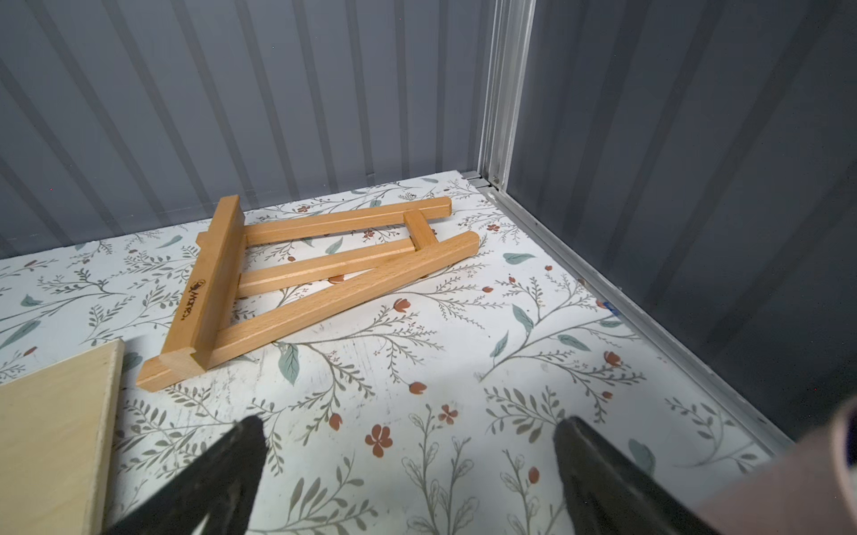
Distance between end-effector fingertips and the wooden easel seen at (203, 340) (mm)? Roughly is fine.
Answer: 177 mm
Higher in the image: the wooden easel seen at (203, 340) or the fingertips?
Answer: the wooden easel seen at (203, 340)
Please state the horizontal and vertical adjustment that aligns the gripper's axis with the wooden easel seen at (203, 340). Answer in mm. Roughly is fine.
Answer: 143 mm left / 46 mm down
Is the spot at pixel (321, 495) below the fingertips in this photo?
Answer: yes
